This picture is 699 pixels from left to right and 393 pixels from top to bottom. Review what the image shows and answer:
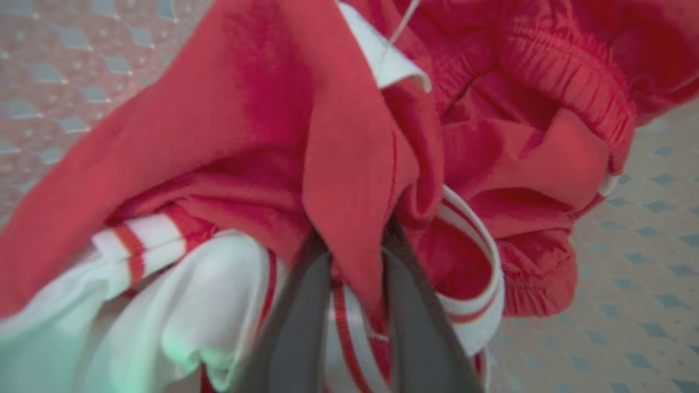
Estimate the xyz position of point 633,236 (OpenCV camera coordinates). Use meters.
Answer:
(0.127, 0.021, 0.114)

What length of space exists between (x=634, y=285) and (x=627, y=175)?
52 millimetres

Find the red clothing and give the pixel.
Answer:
[262,125]

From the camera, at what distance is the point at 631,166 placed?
121 mm

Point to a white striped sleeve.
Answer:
(147, 240)

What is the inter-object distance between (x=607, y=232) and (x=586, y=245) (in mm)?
11

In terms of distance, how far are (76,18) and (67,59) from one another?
22mm

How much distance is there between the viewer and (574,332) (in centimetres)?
11.5

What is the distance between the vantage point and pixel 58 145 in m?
0.139

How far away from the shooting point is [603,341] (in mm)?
104

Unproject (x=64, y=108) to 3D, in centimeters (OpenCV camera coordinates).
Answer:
(-15.3, -4.3, 13.4)

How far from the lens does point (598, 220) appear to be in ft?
0.427

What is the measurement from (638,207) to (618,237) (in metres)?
0.016

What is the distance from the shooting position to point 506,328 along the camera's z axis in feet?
0.463

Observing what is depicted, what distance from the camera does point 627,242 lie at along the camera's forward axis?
11.5 cm

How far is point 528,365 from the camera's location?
12.2 centimetres
